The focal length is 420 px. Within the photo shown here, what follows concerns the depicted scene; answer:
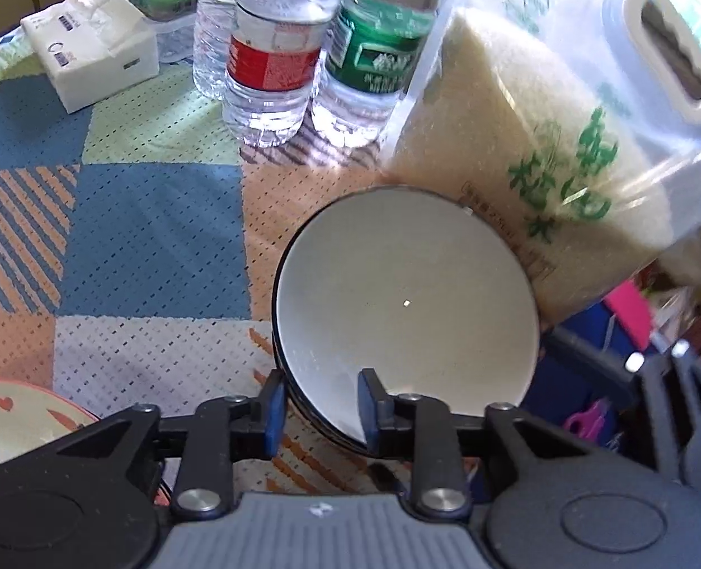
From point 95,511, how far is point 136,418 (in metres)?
0.036

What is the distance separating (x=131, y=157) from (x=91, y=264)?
9.3 cm

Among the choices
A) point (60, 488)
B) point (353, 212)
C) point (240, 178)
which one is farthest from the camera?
point (240, 178)

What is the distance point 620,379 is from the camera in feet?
0.478

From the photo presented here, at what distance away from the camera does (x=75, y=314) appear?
217 mm

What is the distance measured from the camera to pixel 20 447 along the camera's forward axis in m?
0.153

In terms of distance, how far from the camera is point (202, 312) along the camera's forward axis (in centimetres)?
24.3

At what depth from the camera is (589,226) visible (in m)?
0.213

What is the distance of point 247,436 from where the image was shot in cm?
9.5

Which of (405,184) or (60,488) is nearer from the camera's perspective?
(60,488)

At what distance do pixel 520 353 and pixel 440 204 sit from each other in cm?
7.2

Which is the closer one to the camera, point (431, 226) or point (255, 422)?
point (255, 422)

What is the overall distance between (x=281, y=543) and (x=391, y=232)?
0.433 feet

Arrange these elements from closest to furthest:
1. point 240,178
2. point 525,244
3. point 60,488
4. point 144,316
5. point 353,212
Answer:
point 60,488, point 353,212, point 144,316, point 525,244, point 240,178

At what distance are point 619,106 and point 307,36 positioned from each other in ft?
0.642

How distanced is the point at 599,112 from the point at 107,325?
322 mm

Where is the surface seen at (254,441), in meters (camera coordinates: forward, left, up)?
(0.095, 0.023, -0.039)

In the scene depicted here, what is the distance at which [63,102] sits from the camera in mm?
258

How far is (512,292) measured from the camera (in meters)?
0.173

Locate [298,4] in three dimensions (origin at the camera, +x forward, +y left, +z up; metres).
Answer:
(0.203, 0.027, 0.163)

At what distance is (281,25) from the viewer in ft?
0.688

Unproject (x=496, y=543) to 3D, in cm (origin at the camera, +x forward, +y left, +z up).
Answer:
(5.0, -2.2, -3.8)

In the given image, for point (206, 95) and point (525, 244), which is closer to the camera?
point (525, 244)
